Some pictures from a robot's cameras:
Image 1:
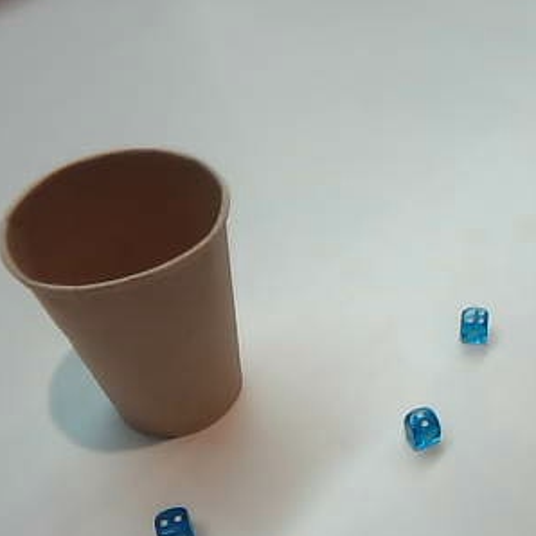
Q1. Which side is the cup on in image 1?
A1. left

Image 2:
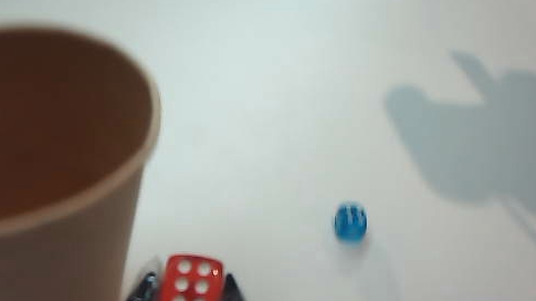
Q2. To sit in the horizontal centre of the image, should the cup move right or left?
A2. right

